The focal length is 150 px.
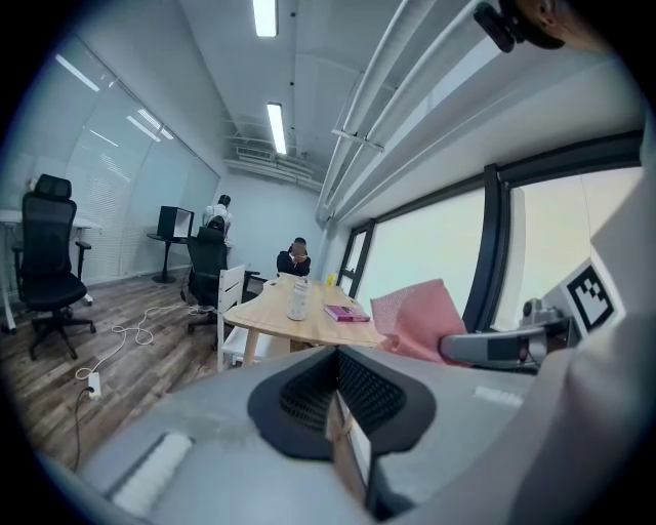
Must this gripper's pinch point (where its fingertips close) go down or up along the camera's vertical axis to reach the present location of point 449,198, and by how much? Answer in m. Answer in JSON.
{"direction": "up", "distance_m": 0.586}

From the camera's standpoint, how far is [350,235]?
2982 mm

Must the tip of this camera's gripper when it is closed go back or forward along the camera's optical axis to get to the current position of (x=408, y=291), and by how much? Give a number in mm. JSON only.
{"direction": "forward", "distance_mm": 58}

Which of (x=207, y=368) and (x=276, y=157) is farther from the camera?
(x=276, y=157)

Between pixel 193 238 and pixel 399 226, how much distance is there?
2.194 meters

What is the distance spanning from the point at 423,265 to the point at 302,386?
4.301 feet

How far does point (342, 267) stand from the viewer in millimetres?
2998

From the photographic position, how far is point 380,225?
6.568 ft

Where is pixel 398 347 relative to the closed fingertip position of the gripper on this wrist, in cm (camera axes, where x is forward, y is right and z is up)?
(3.1, 6.0, -2.8)

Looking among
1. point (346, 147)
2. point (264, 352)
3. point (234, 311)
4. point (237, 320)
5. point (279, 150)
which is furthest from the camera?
point (279, 150)

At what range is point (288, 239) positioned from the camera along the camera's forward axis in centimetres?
389.1

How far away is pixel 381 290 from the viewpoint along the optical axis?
1625mm

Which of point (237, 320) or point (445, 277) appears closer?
point (237, 320)

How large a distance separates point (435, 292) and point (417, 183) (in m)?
1.232

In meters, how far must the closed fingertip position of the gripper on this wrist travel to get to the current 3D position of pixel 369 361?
0.032

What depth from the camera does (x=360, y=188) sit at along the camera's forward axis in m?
1.809

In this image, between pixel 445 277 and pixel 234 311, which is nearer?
pixel 234 311

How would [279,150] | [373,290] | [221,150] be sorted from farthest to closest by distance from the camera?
[221,150] > [279,150] > [373,290]

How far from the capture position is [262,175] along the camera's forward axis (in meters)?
3.621

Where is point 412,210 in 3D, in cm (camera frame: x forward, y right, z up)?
(139.4, 80.7, 56.7)

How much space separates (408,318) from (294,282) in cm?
137.0

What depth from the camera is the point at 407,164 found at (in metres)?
0.959

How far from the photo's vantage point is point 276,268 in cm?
388.6

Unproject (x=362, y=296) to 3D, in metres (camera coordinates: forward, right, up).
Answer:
(2.004, 0.404, -0.393)

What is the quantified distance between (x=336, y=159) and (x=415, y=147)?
0.734 m

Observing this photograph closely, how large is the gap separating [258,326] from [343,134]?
1.323 meters

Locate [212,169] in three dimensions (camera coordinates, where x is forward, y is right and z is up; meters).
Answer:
(2.789, -2.852, 2.342)
